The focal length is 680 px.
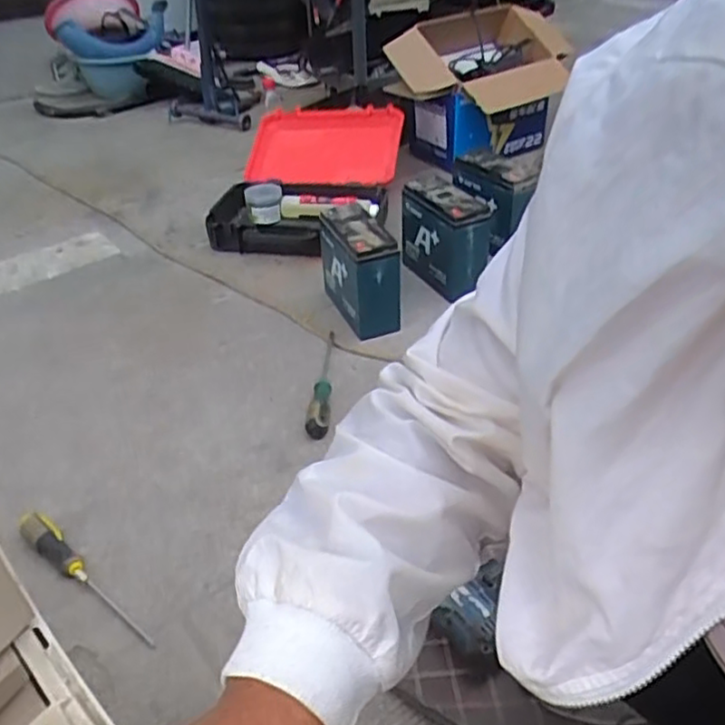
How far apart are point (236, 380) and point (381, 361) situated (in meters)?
0.247

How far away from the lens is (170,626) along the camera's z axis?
0.737m

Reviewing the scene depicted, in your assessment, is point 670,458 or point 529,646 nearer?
point 670,458

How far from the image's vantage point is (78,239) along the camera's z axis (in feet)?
5.190

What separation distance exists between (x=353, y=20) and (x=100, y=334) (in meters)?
1.777

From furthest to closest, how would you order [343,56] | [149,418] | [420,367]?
[343,56] → [149,418] → [420,367]

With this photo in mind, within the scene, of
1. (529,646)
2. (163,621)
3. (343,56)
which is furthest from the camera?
(343,56)

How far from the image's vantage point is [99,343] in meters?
1.200

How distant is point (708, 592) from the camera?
24.8 centimetres

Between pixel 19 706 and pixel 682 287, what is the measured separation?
39.0 cm

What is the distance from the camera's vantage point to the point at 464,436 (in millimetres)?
336

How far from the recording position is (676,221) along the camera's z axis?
0.741ft

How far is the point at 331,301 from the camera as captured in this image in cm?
125.0

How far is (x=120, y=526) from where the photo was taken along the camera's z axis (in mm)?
853

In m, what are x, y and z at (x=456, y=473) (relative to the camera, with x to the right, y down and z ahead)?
(0.048, 0.056, 0.344)

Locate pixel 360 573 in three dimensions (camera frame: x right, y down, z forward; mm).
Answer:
(-1, 89, 287)

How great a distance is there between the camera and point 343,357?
1.136m

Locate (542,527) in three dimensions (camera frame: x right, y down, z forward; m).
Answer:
(0.086, 0.079, 0.323)

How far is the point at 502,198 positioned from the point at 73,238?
39.04 inches

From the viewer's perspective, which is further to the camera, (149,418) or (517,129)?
(517,129)

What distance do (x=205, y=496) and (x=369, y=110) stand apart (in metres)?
1.340

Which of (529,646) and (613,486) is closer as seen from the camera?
(613,486)

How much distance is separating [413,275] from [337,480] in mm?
1050
